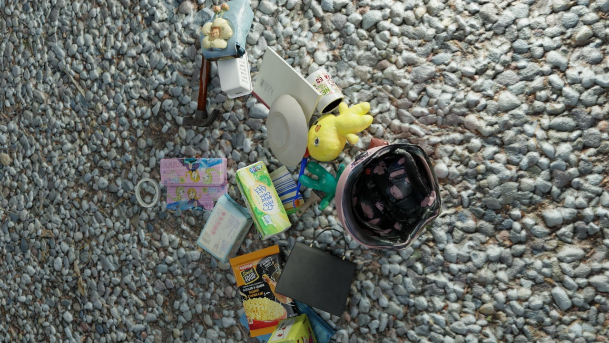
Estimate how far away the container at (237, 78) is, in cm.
122.7
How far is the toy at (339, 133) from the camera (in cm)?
107.8
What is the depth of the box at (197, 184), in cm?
130.3
